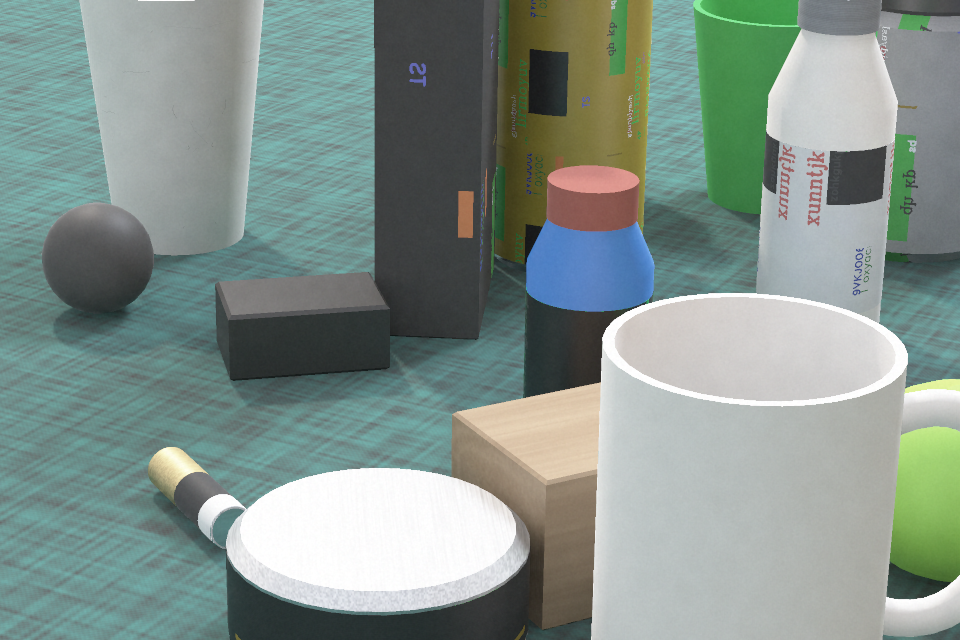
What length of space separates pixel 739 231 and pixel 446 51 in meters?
0.214

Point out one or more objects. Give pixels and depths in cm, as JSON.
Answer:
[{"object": "bottle", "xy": [829, 162], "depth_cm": 82.5}, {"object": "ball", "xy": [97, 258], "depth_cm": 85.4}]

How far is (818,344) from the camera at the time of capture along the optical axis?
608mm

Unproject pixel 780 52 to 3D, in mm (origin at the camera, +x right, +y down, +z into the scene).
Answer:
(129, -115, 969)

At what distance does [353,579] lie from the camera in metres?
0.602

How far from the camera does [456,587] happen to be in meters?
0.601

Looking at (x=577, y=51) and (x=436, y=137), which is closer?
(x=436, y=137)

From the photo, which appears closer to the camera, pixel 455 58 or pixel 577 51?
pixel 455 58

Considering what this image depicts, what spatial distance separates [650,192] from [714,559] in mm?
489

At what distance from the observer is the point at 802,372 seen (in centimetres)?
61.4

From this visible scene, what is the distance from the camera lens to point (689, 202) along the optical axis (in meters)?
1.020

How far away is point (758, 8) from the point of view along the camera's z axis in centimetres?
103.0

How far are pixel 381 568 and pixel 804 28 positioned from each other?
0.313 m

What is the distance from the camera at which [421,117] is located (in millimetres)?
829

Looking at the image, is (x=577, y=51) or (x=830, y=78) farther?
(x=577, y=51)

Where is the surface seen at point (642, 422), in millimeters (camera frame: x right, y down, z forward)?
(40, 25, 558)

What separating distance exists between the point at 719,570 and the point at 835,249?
301mm

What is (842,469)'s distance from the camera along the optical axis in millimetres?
553
